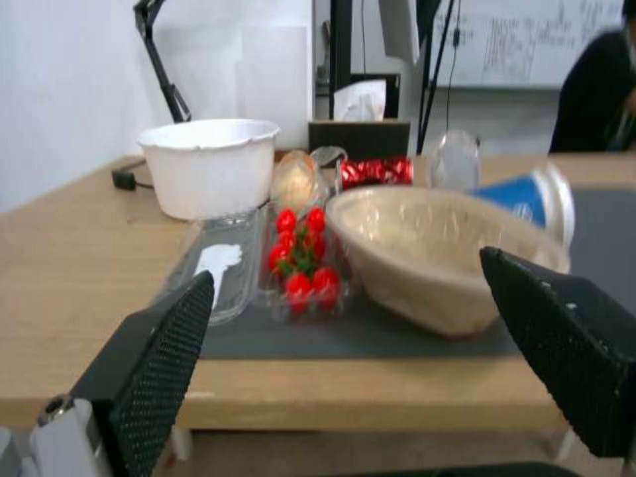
<question>How much distance separates the camera from the spot at [585, 363], in cm? Roughly is fine. Reply in plain English.</question>
<answer>The spot at [585, 363] appears at a camera distance of 7 centimeters.</answer>
<question>How far does the camera sit from the spot at [407, 372], in cm? Roughly is fine. Reply in plain English.</question>
<answer>The spot at [407, 372] lies at roughly 25 centimeters from the camera.</answer>
<question>please estimate depth for the spot at [31, 218]
Report lengths in cm. Roughly is fine. Reply in plain English.</question>
<answer>Seen from the camera, the spot at [31, 218] lies at a depth of 51 centimeters.</answer>
